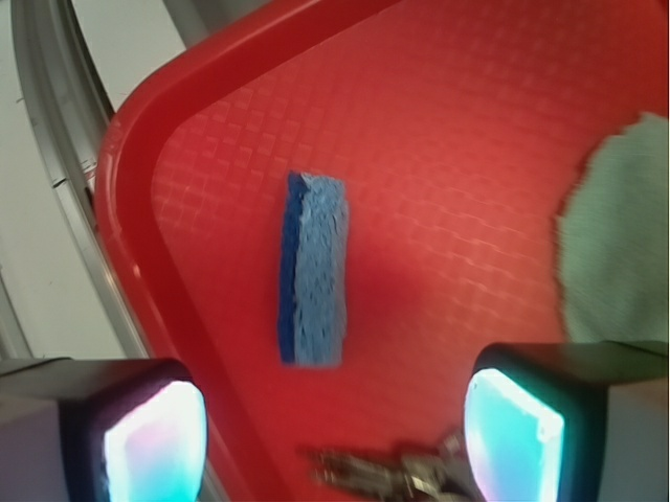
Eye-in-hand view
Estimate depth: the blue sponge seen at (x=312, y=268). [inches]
4.7
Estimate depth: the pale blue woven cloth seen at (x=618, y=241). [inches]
4.8
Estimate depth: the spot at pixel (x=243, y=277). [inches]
5.9
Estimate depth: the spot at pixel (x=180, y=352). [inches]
5.6
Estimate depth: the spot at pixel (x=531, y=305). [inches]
5.4
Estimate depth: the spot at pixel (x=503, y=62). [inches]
5.4
